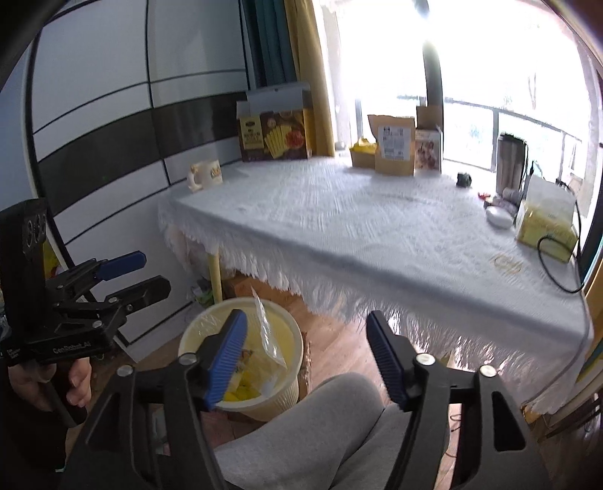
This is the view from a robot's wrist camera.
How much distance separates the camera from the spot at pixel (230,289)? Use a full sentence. The spot at pixel (230,289) sits 97.0 centimeters from the camera.
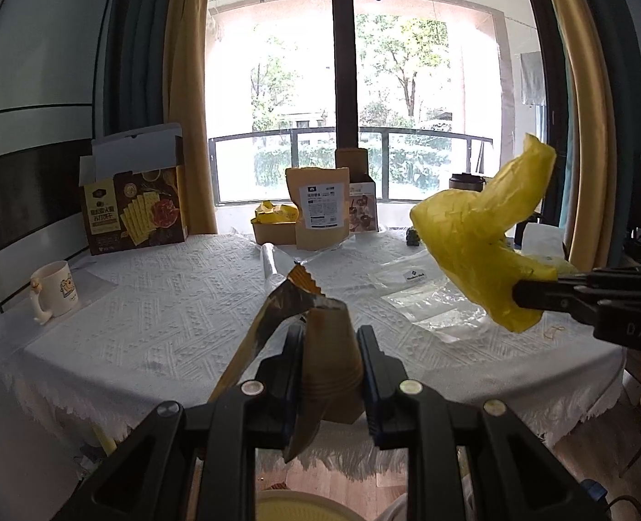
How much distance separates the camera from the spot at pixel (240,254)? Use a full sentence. The spot at pixel (240,254) sits 62.8 centimeters from the camera.
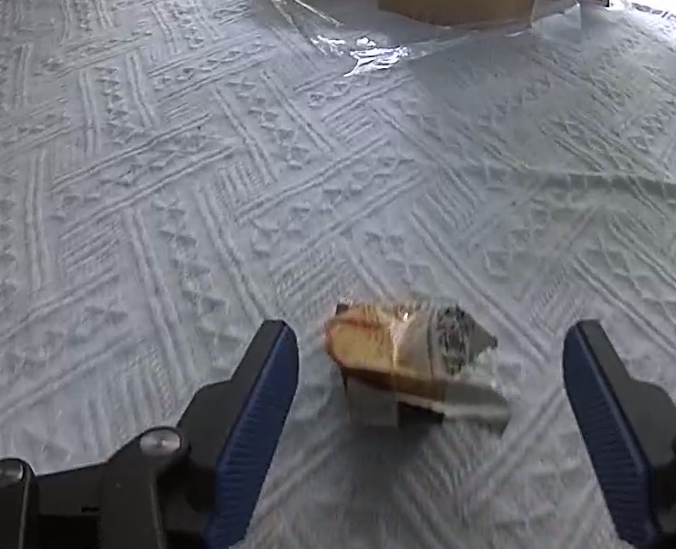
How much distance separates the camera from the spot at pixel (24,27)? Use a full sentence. The spot at pixel (24,27) sits 34.4 centimeters from the camera.
